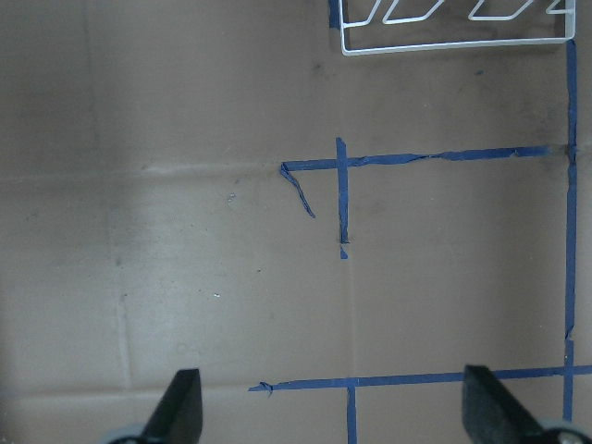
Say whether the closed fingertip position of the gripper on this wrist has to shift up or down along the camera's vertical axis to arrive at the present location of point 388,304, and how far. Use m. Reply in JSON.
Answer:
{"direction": "down", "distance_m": 0.032}

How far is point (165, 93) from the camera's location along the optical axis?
444 mm

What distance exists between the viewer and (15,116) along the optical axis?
44.8 cm

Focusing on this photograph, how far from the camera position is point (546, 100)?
1.442ft

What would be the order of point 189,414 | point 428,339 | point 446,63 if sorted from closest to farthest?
point 189,414 < point 446,63 < point 428,339

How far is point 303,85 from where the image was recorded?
17.36 inches

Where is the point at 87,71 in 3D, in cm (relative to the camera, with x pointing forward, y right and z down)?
(44.2, -21.7, -15.5)

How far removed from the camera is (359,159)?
0.449 metres

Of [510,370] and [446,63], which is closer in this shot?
[446,63]

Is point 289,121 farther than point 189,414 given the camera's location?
Yes

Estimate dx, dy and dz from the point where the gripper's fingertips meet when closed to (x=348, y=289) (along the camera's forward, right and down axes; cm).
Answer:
(30.4, 4.3, 1.6)

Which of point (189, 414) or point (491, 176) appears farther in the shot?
point (491, 176)

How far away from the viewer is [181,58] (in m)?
0.439

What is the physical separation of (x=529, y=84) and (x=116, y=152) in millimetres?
432

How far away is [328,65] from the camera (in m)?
0.438

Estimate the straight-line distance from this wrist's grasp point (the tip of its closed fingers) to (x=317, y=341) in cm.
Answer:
32.0

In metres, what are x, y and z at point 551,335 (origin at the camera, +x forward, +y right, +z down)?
(0.467, 0.276, 0.123)

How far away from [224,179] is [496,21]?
0.319 m

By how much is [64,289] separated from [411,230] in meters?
0.380

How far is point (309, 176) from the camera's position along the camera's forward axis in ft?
1.481

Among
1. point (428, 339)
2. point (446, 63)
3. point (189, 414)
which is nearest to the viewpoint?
point (189, 414)

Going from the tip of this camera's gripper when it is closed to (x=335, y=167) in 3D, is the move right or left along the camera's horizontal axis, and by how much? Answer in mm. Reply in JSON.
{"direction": "right", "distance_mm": 27}

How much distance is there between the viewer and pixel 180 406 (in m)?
0.122

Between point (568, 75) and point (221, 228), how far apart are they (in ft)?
1.281

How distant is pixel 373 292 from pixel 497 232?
0.477 ft

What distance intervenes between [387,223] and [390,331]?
11.9cm

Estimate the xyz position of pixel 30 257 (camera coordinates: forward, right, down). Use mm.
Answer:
(465, -291, 39)
